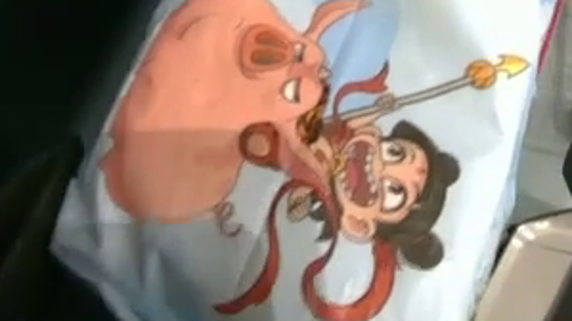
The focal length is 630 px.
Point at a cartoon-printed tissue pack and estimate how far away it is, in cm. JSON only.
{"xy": [289, 205], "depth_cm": 10.7}
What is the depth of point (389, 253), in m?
0.102
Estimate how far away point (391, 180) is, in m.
0.107
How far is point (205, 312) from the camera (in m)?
0.101
